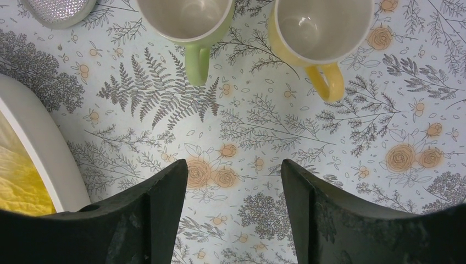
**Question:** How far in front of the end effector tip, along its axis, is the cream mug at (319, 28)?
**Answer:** 20.0 cm from the fingertips.

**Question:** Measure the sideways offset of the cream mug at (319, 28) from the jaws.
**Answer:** Maybe 10.3 cm to the right.

